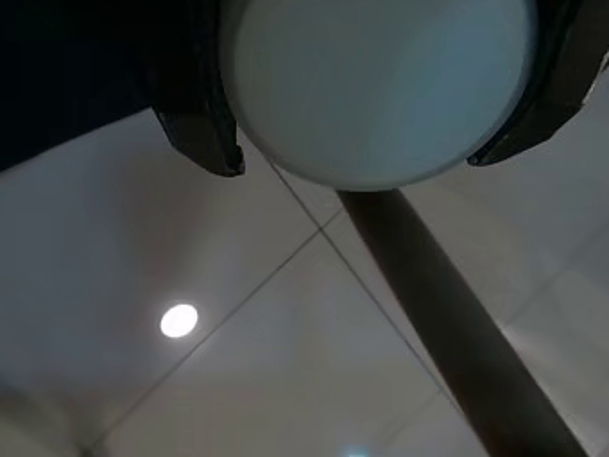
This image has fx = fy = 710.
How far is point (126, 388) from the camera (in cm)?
98.7
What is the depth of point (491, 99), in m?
0.08
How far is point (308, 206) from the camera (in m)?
1.00
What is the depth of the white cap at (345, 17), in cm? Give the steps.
Actual span ≈ 3.2 cm
Edges: (226, 17), (534, 17)
Apparent span = 534 − 226 = 308 px
Depth = focal length × actual span ÷ apparent span = 710 × 3.2 ÷ 308 = 7.4 cm
